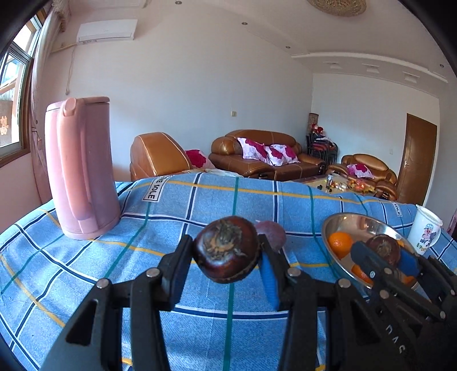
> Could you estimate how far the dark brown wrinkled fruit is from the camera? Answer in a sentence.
Measured from the camera, the dark brown wrinkled fruit is 9.3 centimetres away.
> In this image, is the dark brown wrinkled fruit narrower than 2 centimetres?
no
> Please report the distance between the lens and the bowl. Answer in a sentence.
Along the camera's viewing axis, the bowl is 29.3 centimetres out.
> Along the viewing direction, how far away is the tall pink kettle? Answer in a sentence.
The z-distance from the camera to the tall pink kettle is 15.0 centimetres.
